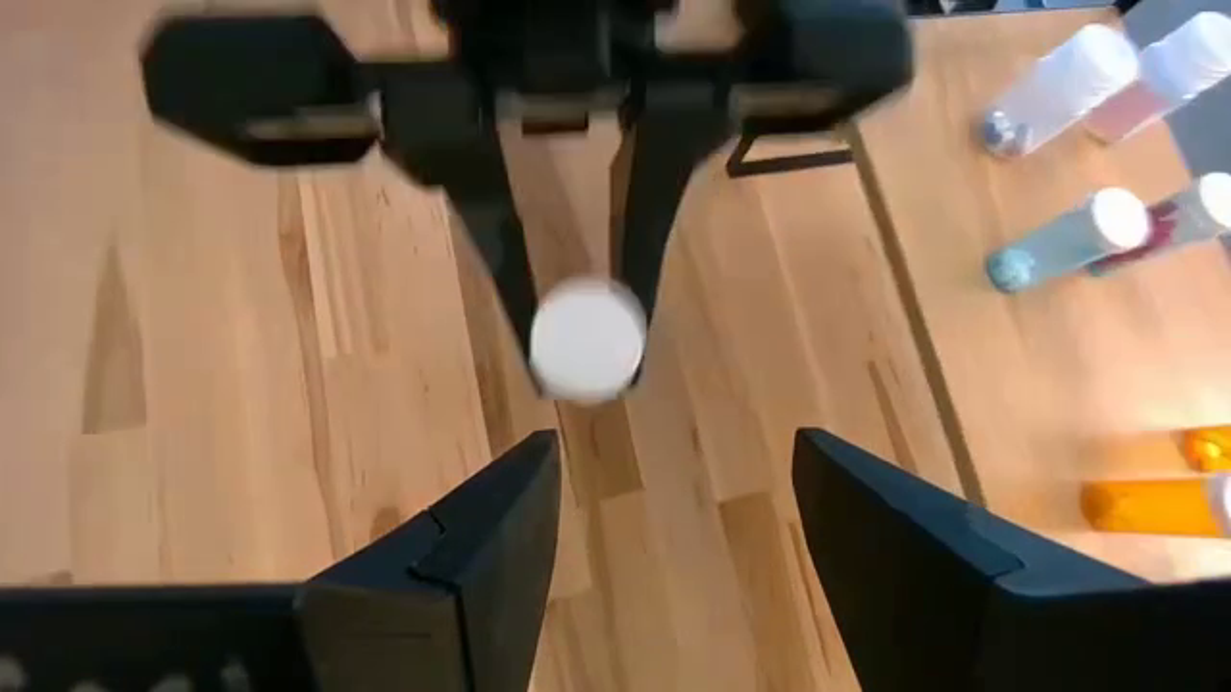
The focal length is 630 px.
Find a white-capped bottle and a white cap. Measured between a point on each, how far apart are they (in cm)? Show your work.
White-capped bottle: at (1185, 60), depth ~ 29.3 cm
White cap: at (587, 329), depth ~ 14.3 cm
Offset in the image plane ~ 30.3 cm
Depth offset = 29.3 - 14.3 = 15.0 cm
Distance = sqrt(offset in the image plane**2 + depth offset**2) = sqrt(30.3**2 + 15.0**2) = 33.8 cm
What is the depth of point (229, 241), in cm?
37.6
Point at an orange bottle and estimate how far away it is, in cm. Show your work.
Pixel: (1178, 506)
Edge pixels: (1155, 481), (1155, 533)
Span in pixels = 533 - 481 = 52 px
True span ~ 2.1 cm
Depth = focal length * true span / span in pixels = 630 * 2.1 / 52 = 25.4 cm
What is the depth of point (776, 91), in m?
0.177
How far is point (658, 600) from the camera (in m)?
0.375
